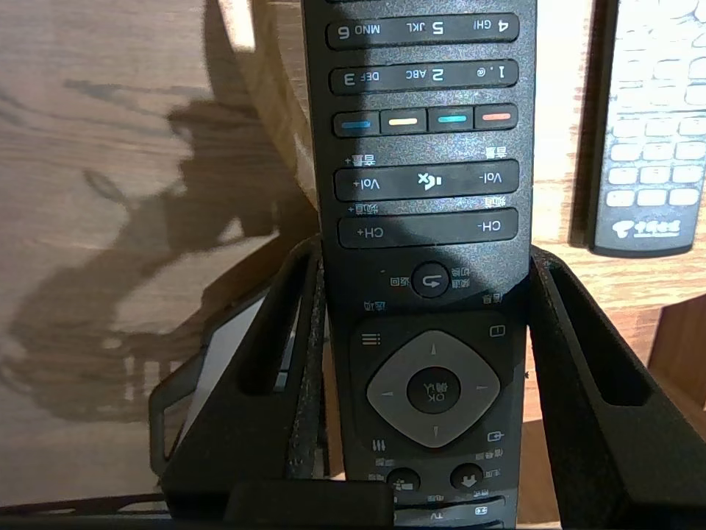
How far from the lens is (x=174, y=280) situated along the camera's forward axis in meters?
0.869

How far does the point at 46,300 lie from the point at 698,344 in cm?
95.4

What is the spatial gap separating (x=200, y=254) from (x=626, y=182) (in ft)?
2.475

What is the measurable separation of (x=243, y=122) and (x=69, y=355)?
0.535 metres

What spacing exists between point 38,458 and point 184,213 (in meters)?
0.595

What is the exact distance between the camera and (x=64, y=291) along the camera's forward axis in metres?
0.865

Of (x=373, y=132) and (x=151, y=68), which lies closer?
(x=373, y=132)

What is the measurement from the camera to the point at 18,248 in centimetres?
83.7

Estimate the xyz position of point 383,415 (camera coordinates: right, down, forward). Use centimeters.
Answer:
(0.6, 2.9, 9.3)

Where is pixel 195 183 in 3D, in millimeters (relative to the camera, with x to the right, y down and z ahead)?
(-258, -135, 813)

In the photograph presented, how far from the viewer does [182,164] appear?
80.2 centimetres

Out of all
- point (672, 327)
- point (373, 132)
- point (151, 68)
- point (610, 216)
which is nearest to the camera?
point (373, 132)

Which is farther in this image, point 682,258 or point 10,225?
point 10,225

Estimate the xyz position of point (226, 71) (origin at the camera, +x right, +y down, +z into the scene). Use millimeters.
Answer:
(-194, -301, 761)

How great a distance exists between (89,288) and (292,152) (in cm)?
79.1

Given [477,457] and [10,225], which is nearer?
[477,457]

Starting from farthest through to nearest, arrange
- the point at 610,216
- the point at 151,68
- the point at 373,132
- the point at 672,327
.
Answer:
the point at 151,68, the point at 672,327, the point at 610,216, the point at 373,132

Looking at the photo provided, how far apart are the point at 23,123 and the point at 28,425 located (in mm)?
564

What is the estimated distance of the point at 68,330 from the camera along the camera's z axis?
89.1cm

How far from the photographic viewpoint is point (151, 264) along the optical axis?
85.7 cm

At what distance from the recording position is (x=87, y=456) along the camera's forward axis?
0.982 meters

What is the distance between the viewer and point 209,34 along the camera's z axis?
0.746 metres

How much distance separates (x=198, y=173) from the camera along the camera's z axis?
808 mm
